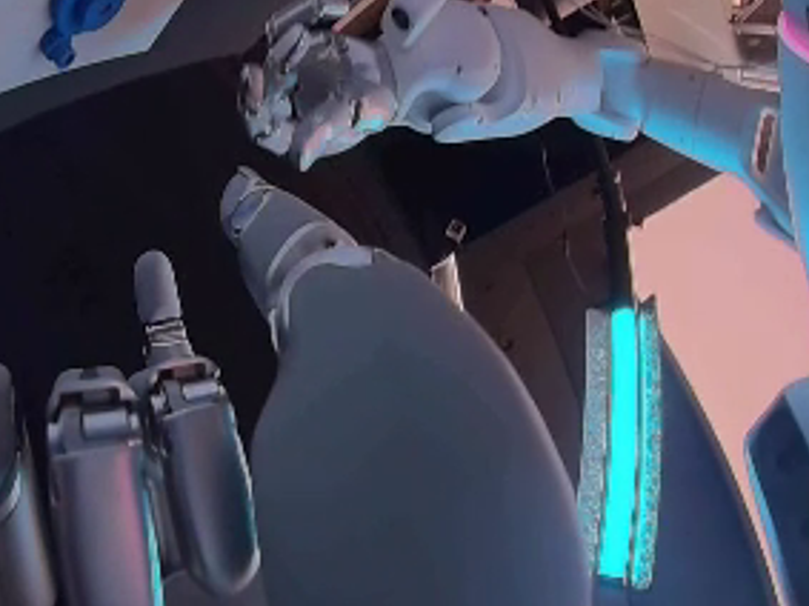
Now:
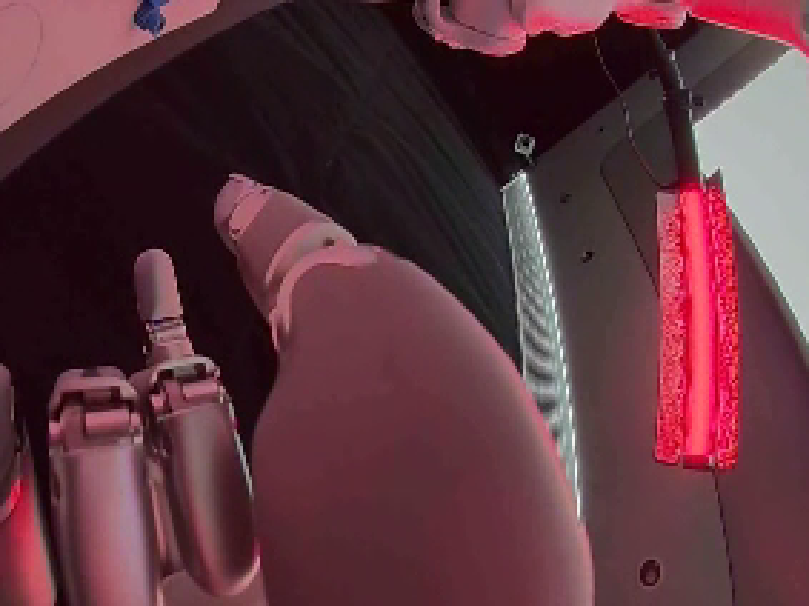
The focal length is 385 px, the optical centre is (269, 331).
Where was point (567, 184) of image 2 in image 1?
[492, 273]
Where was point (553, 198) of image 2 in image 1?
[477, 285]
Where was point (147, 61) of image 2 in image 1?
[51, 95]
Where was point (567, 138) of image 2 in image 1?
[496, 230]
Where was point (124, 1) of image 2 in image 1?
[25, 23]
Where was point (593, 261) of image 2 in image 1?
[513, 350]
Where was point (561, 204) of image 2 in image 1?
[485, 291]
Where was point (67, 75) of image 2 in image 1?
out of view
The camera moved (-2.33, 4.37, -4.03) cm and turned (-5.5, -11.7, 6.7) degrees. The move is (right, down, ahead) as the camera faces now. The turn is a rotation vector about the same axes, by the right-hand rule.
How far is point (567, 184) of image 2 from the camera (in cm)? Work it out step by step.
Same point in image 1: (492, 273)
Lens distortion: too large to triangulate
Estimated depth: about 198.3 cm
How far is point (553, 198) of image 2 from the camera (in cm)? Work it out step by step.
Same point in image 1: (477, 285)
Lens distortion: too large to triangulate
Estimated depth: about 203.9 cm
